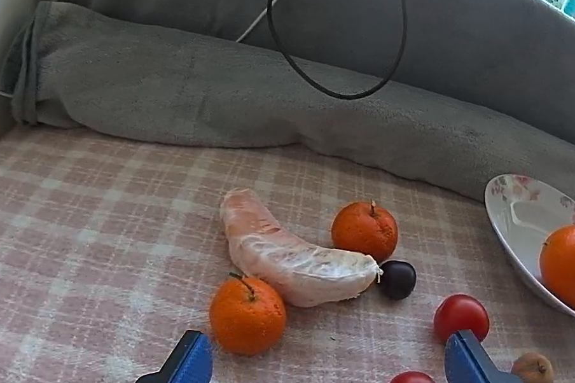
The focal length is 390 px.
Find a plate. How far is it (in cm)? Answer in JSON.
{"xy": [512, 208], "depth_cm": 32.8}
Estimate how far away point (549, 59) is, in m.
0.306
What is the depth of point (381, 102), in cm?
29.4
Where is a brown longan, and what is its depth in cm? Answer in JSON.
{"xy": [534, 373], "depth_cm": 19.2}
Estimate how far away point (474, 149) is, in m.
0.319
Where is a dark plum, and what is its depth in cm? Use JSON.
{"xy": [395, 279], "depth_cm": 23.0}
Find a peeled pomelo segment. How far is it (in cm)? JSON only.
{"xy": [292, 259], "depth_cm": 20.1}
